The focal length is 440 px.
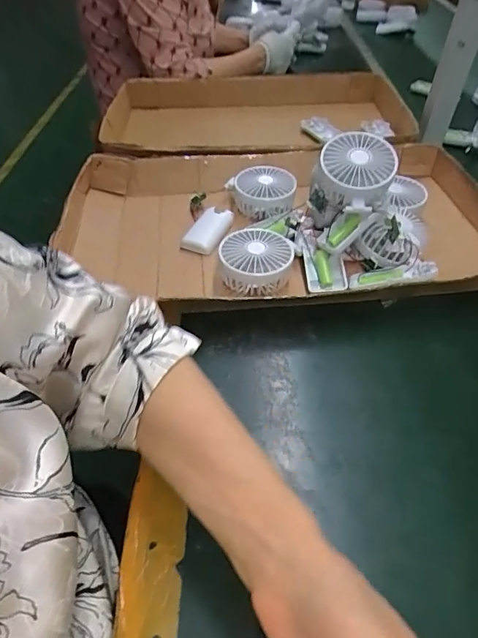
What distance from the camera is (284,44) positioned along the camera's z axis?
1129 mm

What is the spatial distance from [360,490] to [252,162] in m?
0.510

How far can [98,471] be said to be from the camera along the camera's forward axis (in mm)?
483

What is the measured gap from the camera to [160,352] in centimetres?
31.8

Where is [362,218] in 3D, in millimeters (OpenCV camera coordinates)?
(141, -115, 510)

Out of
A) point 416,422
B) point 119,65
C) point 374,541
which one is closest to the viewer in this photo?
point 374,541

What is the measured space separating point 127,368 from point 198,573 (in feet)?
0.531

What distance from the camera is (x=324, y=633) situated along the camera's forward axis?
0.209 meters

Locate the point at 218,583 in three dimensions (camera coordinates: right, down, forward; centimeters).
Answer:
(-1.5, 19.3, 32.5)

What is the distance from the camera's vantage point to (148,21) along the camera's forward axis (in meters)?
0.898

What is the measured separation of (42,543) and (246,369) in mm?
249

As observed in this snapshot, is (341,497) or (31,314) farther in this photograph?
(341,497)

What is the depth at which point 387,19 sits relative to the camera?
4.656 ft

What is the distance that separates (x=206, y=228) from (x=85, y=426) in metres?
0.391

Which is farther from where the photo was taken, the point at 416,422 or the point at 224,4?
the point at 224,4

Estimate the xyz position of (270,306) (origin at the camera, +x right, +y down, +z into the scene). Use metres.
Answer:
(0.037, -0.015, 0.521)

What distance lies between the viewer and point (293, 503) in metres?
0.249

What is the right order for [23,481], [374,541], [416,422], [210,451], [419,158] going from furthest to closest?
[419,158], [416,422], [374,541], [210,451], [23,481]

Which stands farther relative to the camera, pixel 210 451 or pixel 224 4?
pixel 224 4

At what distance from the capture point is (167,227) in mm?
652

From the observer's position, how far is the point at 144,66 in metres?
0.939

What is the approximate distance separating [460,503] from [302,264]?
0.309 m

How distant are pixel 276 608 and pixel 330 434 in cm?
19.0
